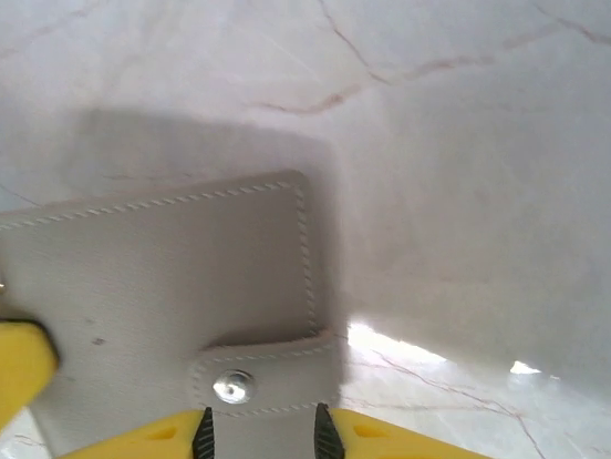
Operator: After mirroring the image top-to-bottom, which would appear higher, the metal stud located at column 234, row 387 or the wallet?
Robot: the metal stud
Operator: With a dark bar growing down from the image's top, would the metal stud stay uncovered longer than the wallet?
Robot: yes
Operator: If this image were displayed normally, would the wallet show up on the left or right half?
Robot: left
